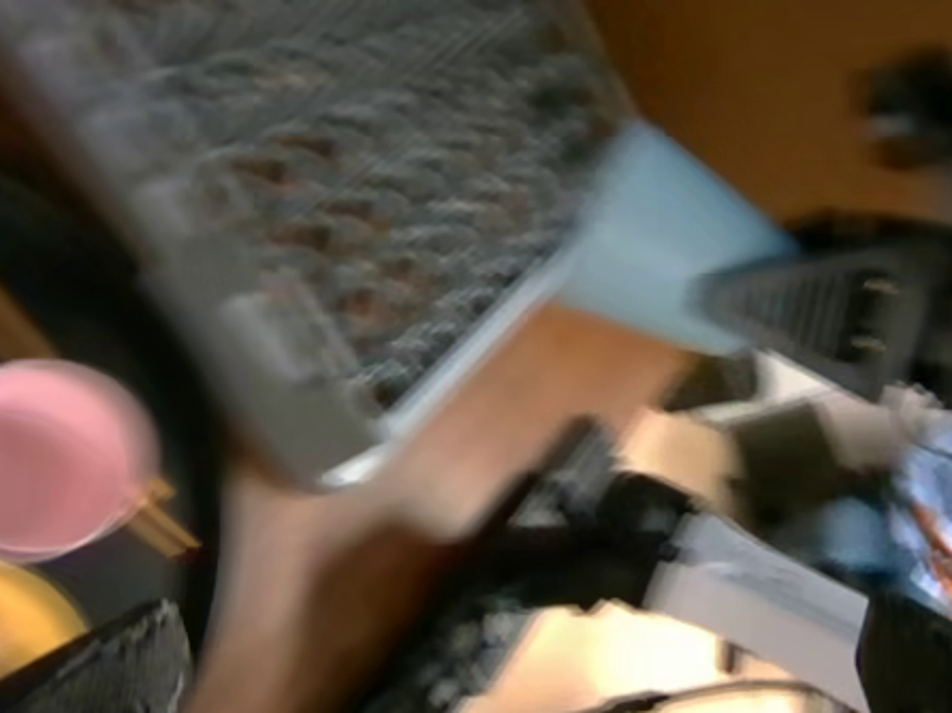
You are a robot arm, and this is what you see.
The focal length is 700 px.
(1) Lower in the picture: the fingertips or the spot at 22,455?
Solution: the fingertips
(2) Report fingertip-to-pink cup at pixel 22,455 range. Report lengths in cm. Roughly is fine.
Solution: 28
